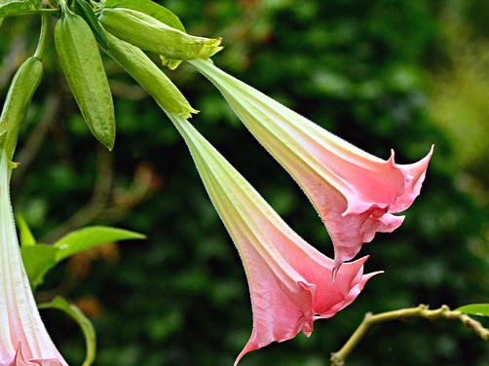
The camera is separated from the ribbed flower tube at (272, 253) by 60.0cm.
